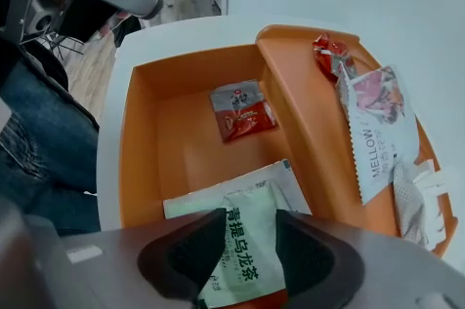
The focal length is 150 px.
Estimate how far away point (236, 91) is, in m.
0.17
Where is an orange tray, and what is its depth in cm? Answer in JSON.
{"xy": [173, 154], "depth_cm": 13.5}
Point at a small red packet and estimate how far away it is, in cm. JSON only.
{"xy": [242, 110], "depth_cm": 15.8}
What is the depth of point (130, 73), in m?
0.18
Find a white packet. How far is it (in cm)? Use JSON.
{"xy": [375, 100], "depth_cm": 9.0}
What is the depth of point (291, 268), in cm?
7.1
